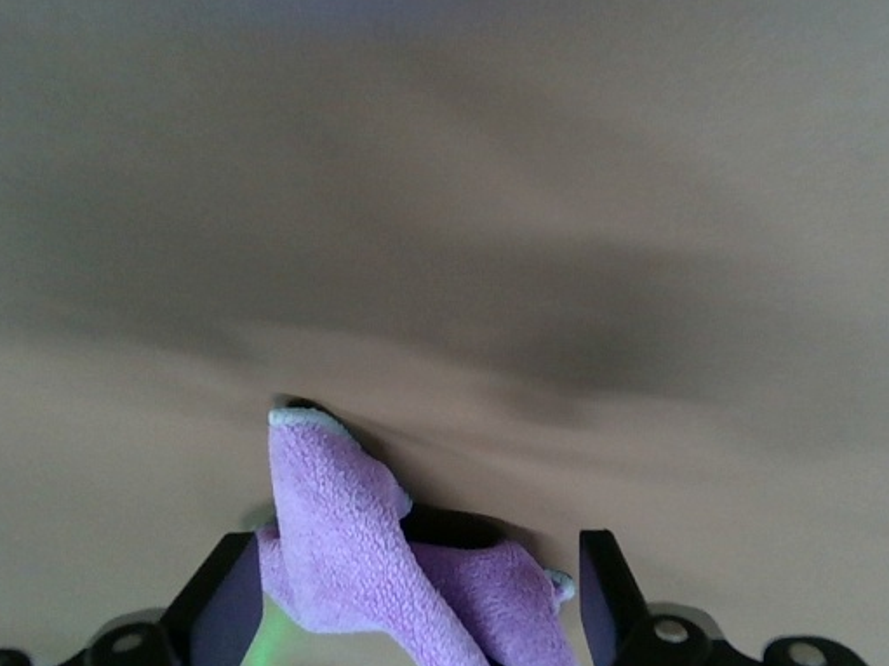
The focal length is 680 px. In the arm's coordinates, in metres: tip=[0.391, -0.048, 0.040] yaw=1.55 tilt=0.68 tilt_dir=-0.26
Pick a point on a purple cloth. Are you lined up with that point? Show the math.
Purple cloth: pixel (343, 571)
Spot straight below the gripper: (455, 402)
Error right in the image: about -0.029 m
Error up in the image: about -0.047 m
Image right, in the arm's axes = (cos(yaw), sin(yaw)) = (cos(1.55), sin(1.55)) = (0.021, 1.000)
Image up, in the arm's axes = (-sin(yaw), cos(yaw)) = (-1.000, 0.021)
Move = error right * image right + error up * image up = -0.029 * (0.021, 1.000) + (-0.047) * (-1.000, 0.021) = (0.046, -0.030) m
New position = tip + move = (0.391, -0.048) + (0.046, -0.030) = (0.437, -0.078) m
Distance to move = sqrt(0.046^2 + (-0.030)^2) = 0.055 m
Lined up (within 0.02 m)? 0.055 >= 0.02, so no
